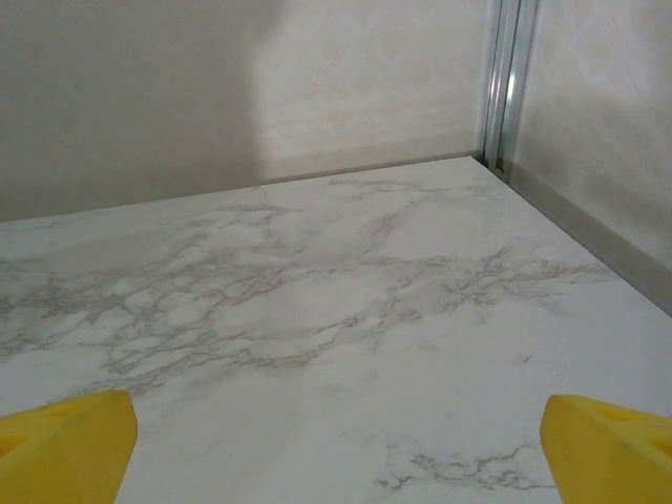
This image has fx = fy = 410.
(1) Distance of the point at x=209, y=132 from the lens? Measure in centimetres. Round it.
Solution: 46 cm
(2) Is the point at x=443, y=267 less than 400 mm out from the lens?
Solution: yes
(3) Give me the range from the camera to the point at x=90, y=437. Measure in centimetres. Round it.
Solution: 8 cm
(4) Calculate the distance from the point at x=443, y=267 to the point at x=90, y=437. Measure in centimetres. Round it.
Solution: 27 cm
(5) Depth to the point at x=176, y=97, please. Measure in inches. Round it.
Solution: 17 in
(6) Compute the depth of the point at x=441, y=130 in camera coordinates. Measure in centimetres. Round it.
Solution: 50 cm
